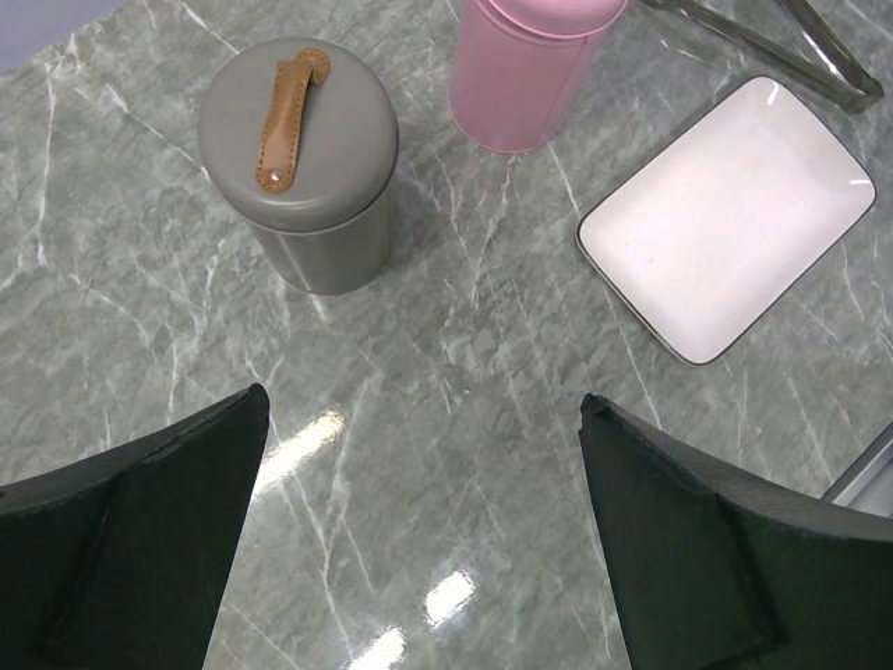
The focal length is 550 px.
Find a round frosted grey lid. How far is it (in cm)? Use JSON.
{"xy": [349, 129], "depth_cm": 29.0}
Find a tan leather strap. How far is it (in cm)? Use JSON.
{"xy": [281, 140], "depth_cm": 28.0}
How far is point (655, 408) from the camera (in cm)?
44.6
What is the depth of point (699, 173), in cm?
46.3
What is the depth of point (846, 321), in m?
0.476
